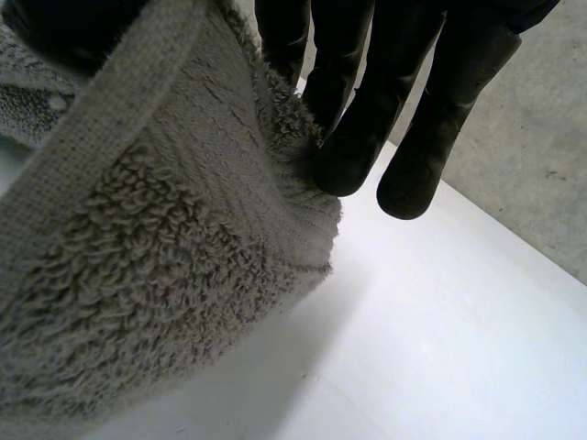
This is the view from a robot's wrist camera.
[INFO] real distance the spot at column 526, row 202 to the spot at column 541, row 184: 35 mm.
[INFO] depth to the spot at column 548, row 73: 529 mm.
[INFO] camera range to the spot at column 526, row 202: 586 mm.
